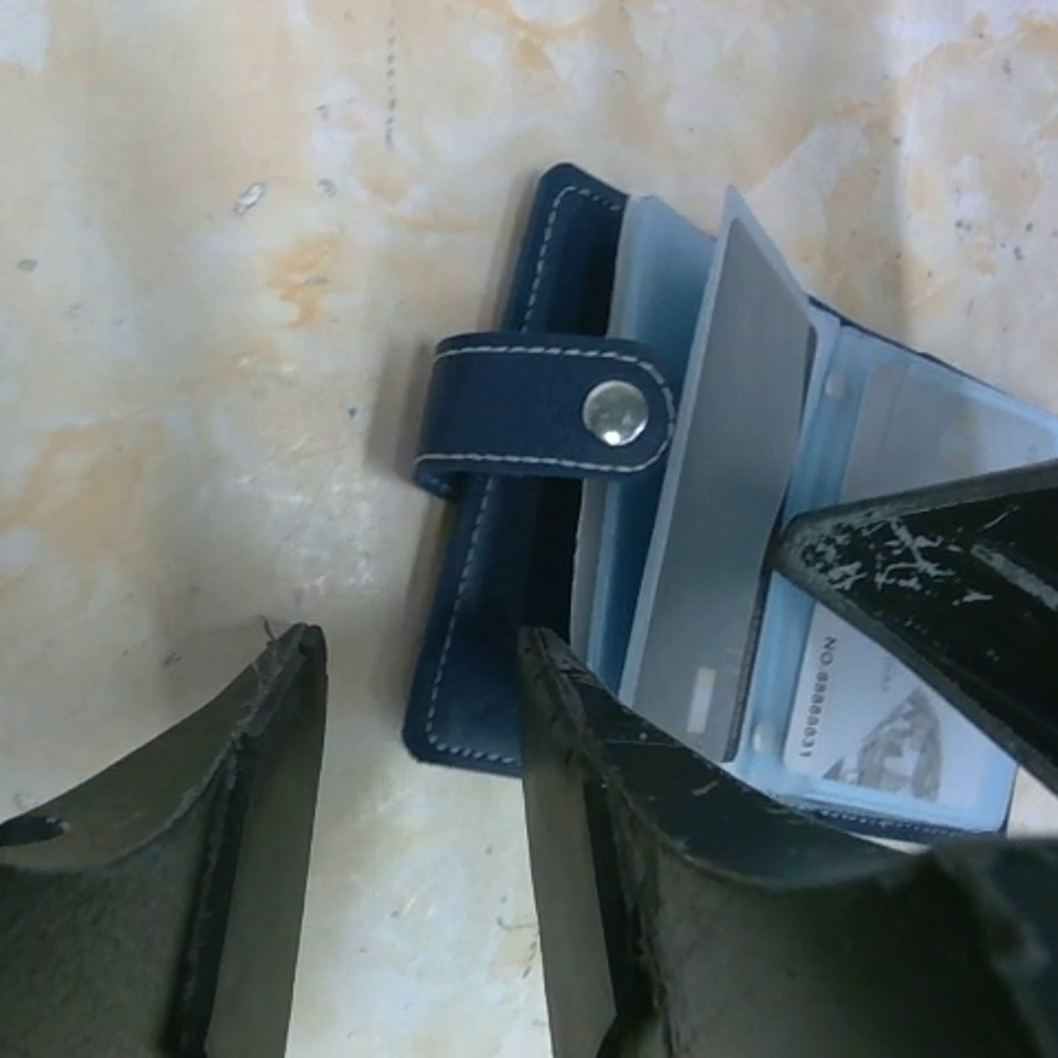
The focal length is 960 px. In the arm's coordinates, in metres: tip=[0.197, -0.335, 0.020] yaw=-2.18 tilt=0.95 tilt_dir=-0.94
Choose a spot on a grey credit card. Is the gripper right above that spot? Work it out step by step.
Grey credit card: at (752, 351)
Where the gripper would land: (384, 644)
Gap right in the image ≈ 0.058 m
Gap up in the image ≈ 0.050 m
Image right, in the arm's axes = (cos(yaw), sin(yaw)) = (cos(-2.18), sin(-2.18)) = (-0.572, -0.820)
Image up, in the arm's axes = (-sin(yaw), cos(yaw)) = (0.820, -0.572)
Move = gap right × image right + gap up × image up = 0.058 × (-0.572, -0.820) + 0.050 × (0.820, -0.572) = (0.008, -0.076) m
Target = tip + move = (0.197, -0.335) + (0.008, -0.076) = (0.205, -0.411) m
Length of the move = √(0.008² + (-0.076)²) = 0.076 m
Lined up (within 0.02 m)? 0.076 ≥ 0.02, so no
